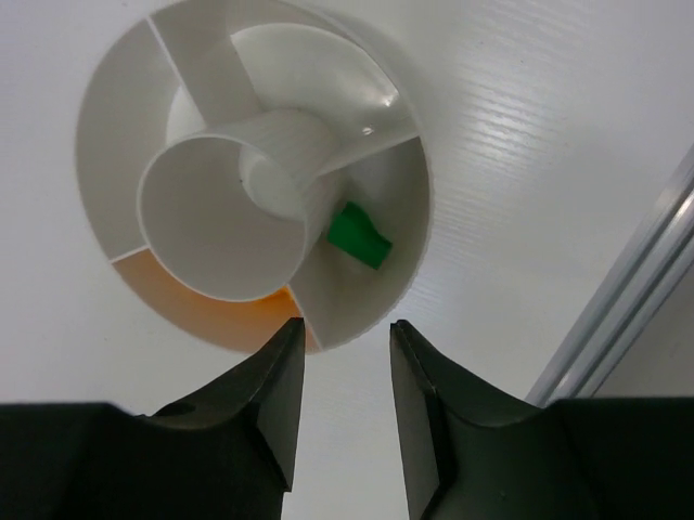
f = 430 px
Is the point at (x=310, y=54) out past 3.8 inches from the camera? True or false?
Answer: True
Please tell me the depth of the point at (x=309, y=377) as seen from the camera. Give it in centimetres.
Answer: I'd say 32 centimetres.
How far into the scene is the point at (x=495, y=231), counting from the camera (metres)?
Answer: 0.26 metres from the camera.
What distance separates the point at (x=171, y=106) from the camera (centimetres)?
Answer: 23 centimetres, roughly.
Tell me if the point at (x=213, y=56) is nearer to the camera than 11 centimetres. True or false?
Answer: False
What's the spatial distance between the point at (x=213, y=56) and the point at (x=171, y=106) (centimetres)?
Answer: I'd say 5 centimetres.
